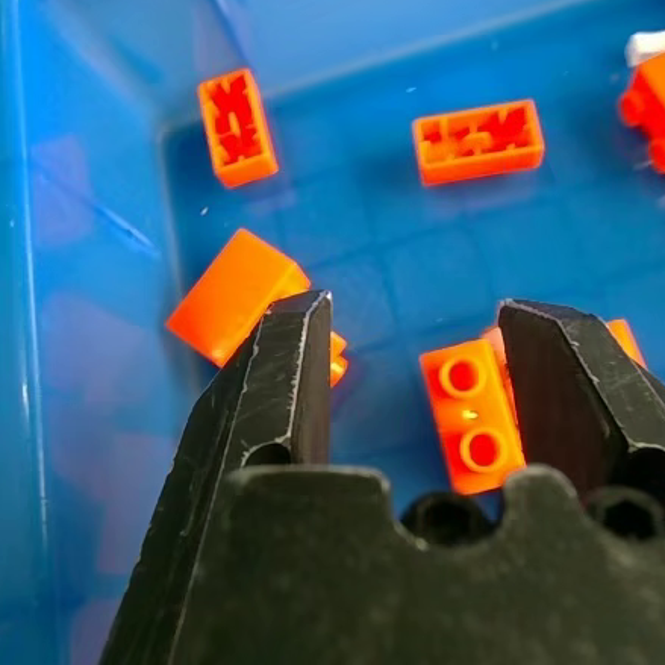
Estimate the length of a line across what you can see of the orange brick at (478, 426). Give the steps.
Actual span ≈ 3.4 cm
Edge pixels: (457, 344), (495, 487)
Span in the image = sqrt((495 - 457)^2 + (487 - 344)^2) = 148 px
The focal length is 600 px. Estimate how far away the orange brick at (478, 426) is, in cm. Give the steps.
Depth = focal length * actual span / span in the image = 600 * 3.4 / 148 = 13.8 cm
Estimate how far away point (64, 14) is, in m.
0.15
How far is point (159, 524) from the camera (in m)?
0.07
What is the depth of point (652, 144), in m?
0.17
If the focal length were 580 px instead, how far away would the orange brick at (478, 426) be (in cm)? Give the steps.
Depth = focal length * actual span / span in the image = 580 * 3.4 / 148 = 13.3 cm
